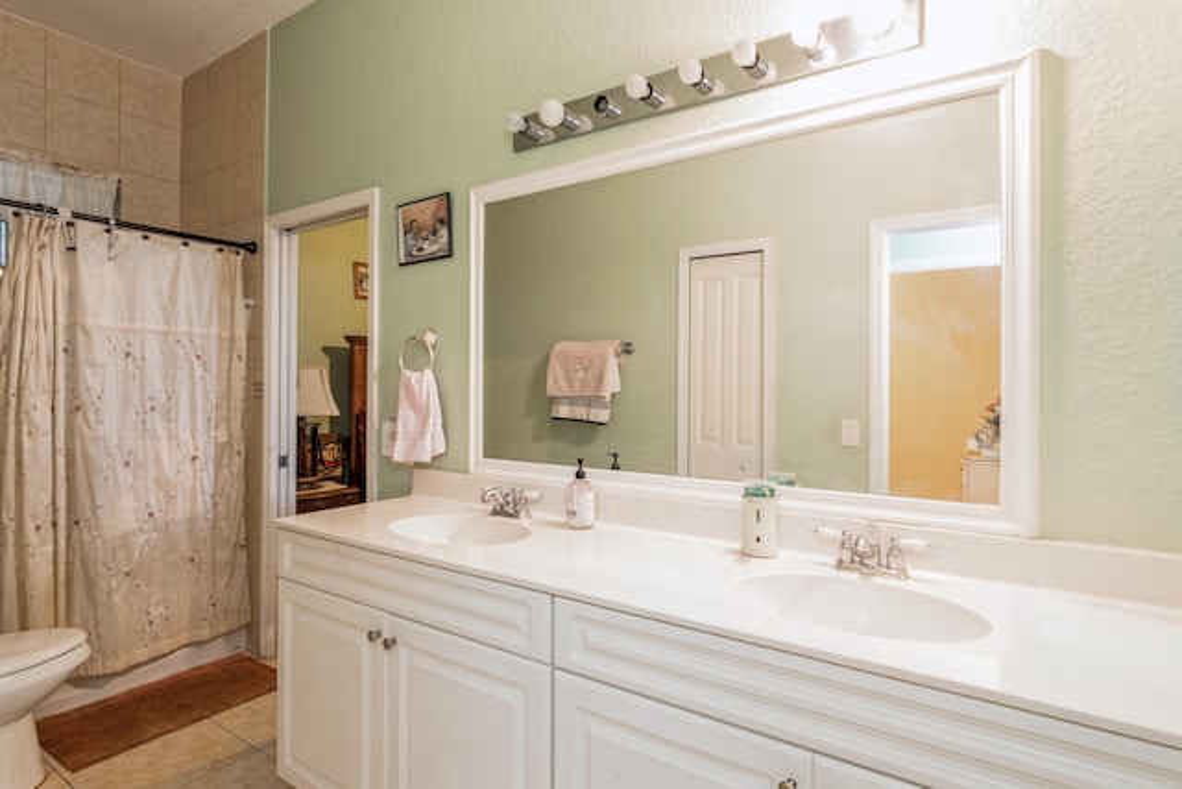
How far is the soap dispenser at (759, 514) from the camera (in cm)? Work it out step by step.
Edges: (759, 480), (759, 558)
Physical size ≈ 17.3 cm
Size in pixels = 558 - 480 = 78 px
Focal length ≈ 630 px
Depth = focal length · physical size / size in pixels = 630 · 17.3 / 78 = 139.7 cm
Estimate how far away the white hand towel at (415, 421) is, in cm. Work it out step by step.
Edges: (419, 369), (418, 463)
Physical size ≈ 30.9 cm
Size in pixels = √((419 - 418)² + (463 - 369)²) = 94 px
Depth = focal length · physical size / size in pixels = 630 · 30.9 / 94 = 207.1 cm
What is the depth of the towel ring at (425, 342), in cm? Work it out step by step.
Edges: (399, 348), (436, 348)
Physical size ≈ 12.9 cm
Size in pixels = 436 - 399 = 37 px
Depth = focal length · physical size / size in pixels = 630 · 12.9 / 37 = 219.6 cm
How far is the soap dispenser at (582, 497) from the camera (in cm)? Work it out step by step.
Edges: (580, 457), (580, 528)
Physical size ≈ 19.0 cm
Size in pixels = 528 - 457 = 71 px
Depth = focal length · physical size / size in pixels = 630 · 19.0 / 71 = 168.6 cm
